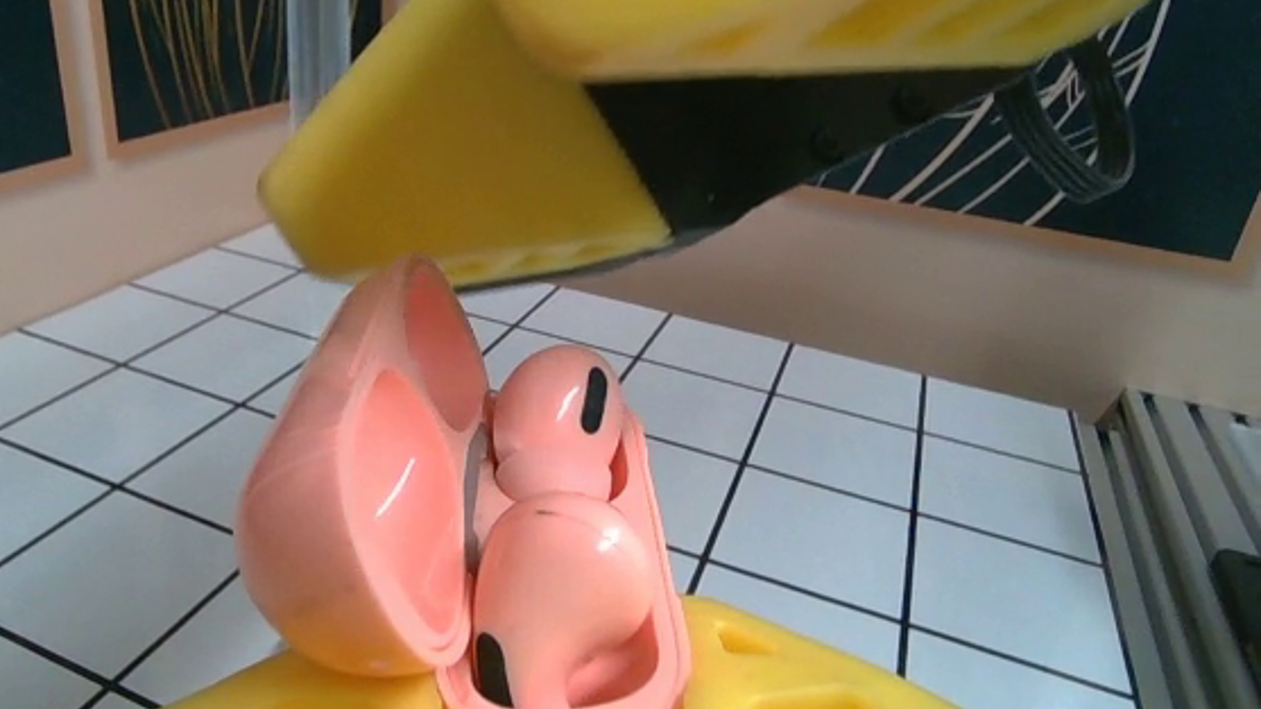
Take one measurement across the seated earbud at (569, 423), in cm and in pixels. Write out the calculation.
Real size ≈ 1.5 cm
Edges: (492, 423), (623, 423)
Size in the image = 623 − 492 = 131 px
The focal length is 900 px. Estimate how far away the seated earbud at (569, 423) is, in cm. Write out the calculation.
Depth = focal length × real size / size in the image = 900 × 1.5 / 131 = 10.3 cm
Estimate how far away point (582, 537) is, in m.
0.074
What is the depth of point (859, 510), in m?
0.514
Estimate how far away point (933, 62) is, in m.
0.085
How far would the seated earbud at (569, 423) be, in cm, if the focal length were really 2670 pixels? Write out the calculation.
Depth = focal length × real size / size in the image = 2670 × 1.5 / 131 = 30.6 cm
